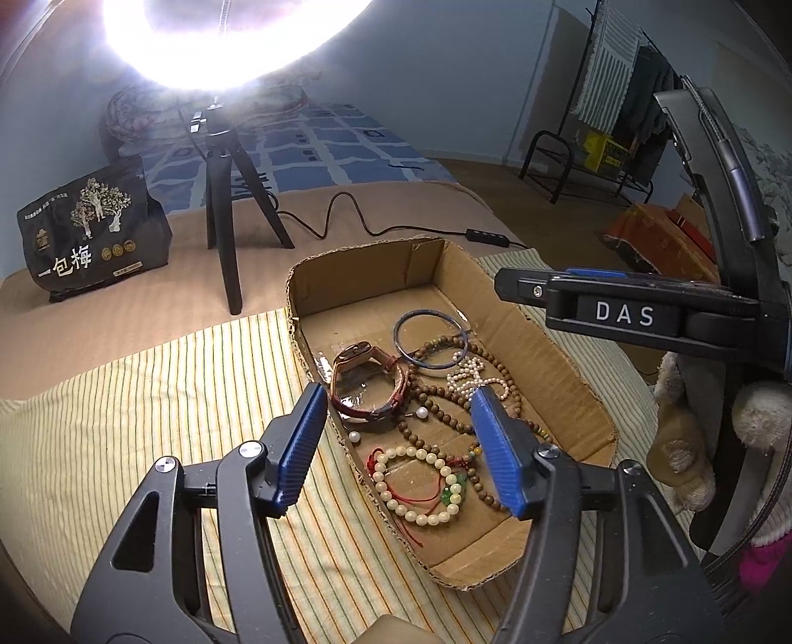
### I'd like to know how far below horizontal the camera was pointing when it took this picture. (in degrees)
47

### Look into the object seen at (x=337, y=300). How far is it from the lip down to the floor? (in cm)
5.8

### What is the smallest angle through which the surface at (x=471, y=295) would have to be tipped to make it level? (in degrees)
83

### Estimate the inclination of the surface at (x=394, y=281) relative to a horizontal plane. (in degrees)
81

